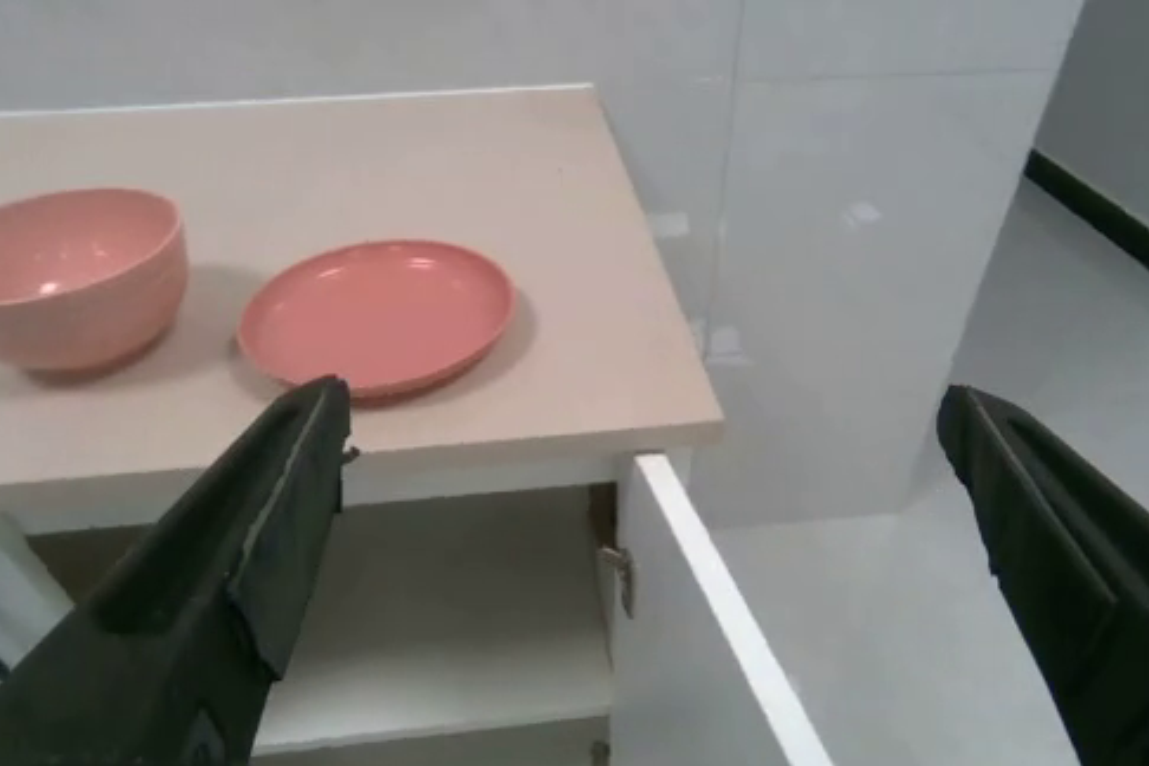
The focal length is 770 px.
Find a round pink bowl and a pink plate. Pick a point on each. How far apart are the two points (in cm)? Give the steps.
Round pink bowl: at (72, 247), depth ≈ 51.4 cm
Pink plate: at (384, 315), depth ≈ 52.1 cm
Difference across the image ≈ 21.3 cm
Depth difference = 52.1 − 51.4 = 0.7 cm
Straight-line distance = √(difference across the image² + depth difference²) = √(21.3² + 0.7²) = 21.3 cm
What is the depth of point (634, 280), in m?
0.551
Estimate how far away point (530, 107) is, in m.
0.818
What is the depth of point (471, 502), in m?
0.862
